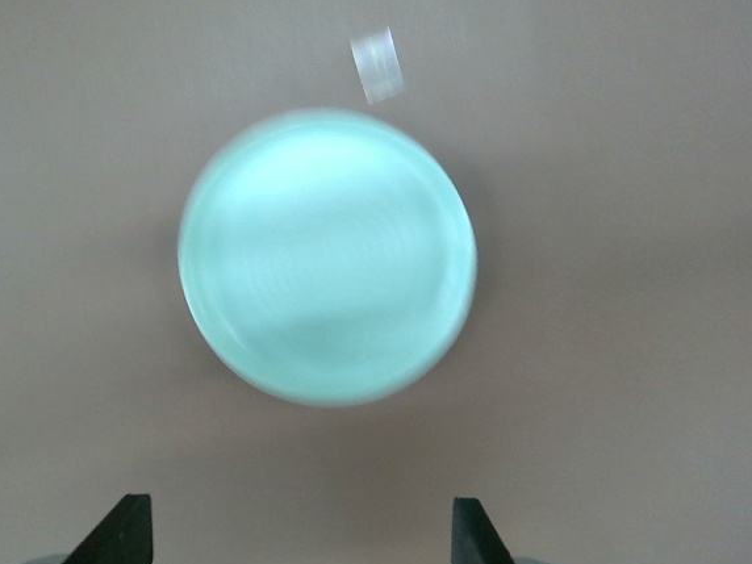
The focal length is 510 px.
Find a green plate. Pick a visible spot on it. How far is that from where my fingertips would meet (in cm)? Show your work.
Where the fingertips would meet: at (303, 508), depth ~ 16.4 cm
Green plate: at (329, 257), depth ~ 32.2 cm
Forward = object depth - fingertip depth = 32.2 - 16.4 = 15.8 cm
Right of the fingertips ~ 0.6 cm
Down from the fingertips ~ -9.9 cm
Straight-line distance = sqrt(forward**2 + right**2 + down**2) = sqrt(15.8**2 + 0.6**2 + (-9.9)**2) = 18.7 cm
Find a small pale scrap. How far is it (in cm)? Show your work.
Position in the image: (376, 61)
Opposite edges: (357, 72), (397, 60)
Apparent size = sqrt((397 - 357)**2 + (72 - 60)**2) = 42 px
Real size ~ 2.3 cm
Depth = focal length * real size / apparent size = 510 * 2.3 / 42 = 27.9 cm
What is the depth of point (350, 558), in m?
0.40
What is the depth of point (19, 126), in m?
0.30
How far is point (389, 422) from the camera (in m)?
0.36
